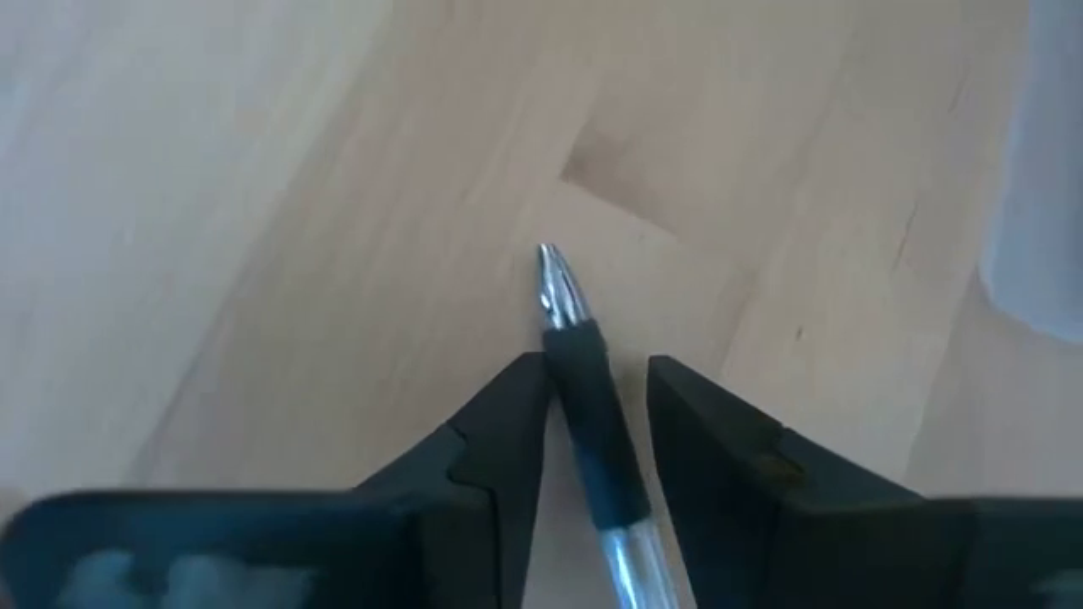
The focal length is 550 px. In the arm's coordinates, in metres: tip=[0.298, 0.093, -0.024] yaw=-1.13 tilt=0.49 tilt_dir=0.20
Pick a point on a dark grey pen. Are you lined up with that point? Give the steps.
Dark grey pen: at (577, 361)
Spot straight below the gripper: (594, 399)
Error right in the picture ≈ -0.006 m
Error up in the picture ≈ 0.007 m
Picture right, in the arm's axes = (cos(yaw), sin(yaw)) = (cos(-1.13), sin(-1.13)) = (0.427, -0.904)
Picture up, in the arm's axes = (-sin(yaw), cos(yaw)) = (0.904, 0.427)
Move = error right * picture right + error up * picture up = -0.006 * (0.427, -0.904) + 0.007 * (0.904, 0.427) = (0.004, 0.008) m
Target = tip + move = (0.298, 0.093) + (0.004, 0.008) = (0.302, 0.101) m
Length of the move = sqrt(0.004^2 + 0.008^2) = 0.009 m
Lined up (within 0.02 m)? 0.009 < 0.02, so yes
